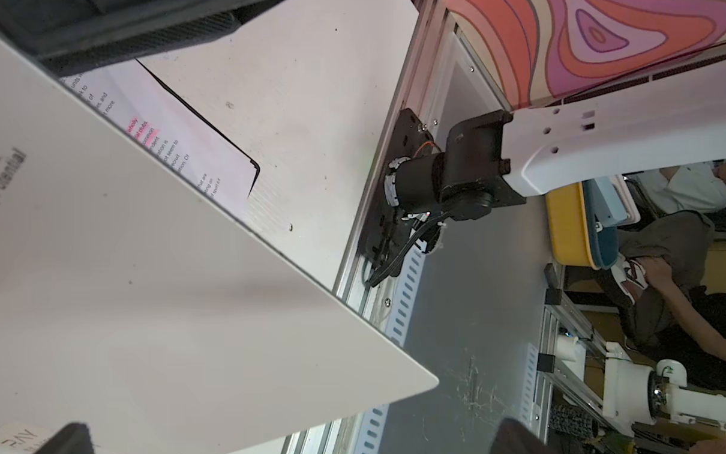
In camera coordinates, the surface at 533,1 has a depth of 24.3 in.
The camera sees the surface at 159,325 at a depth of 5.1 in.
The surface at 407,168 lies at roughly 18.7 in from the camera.
